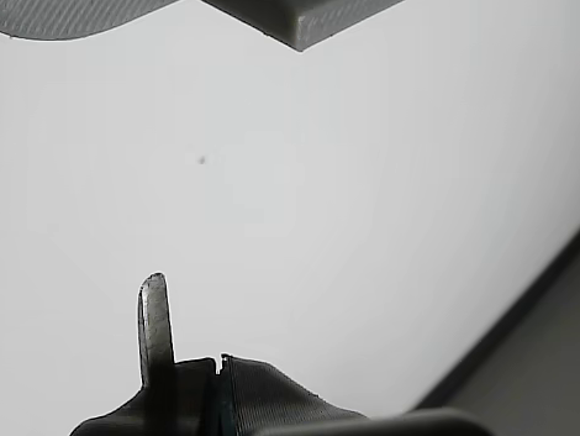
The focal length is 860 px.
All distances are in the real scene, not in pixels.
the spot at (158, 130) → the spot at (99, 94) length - 0.027 meters
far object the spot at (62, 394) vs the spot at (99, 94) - The spot at (62, 394)
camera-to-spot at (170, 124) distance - 0.219 meters
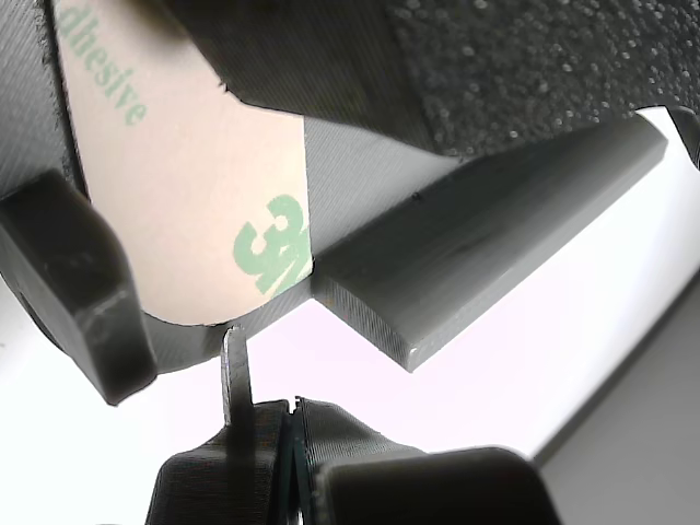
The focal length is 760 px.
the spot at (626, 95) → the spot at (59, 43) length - 0.052 meters
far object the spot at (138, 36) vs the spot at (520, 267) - The spot at (520, 267)
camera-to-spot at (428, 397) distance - 0.335 meters
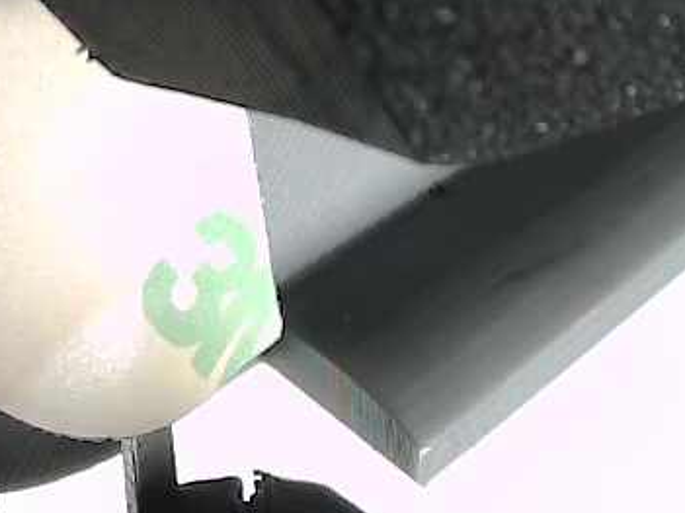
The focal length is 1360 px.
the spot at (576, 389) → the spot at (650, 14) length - 0.281 meters
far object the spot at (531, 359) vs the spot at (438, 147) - The spot at (531, 359)
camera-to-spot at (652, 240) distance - 0.136 meters
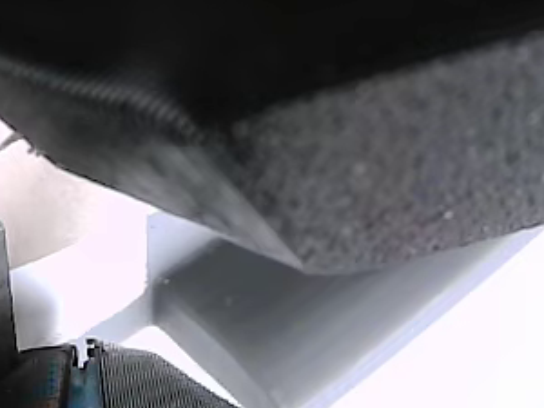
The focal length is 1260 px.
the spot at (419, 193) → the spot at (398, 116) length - 0.012 meters
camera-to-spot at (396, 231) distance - 0.078 meters
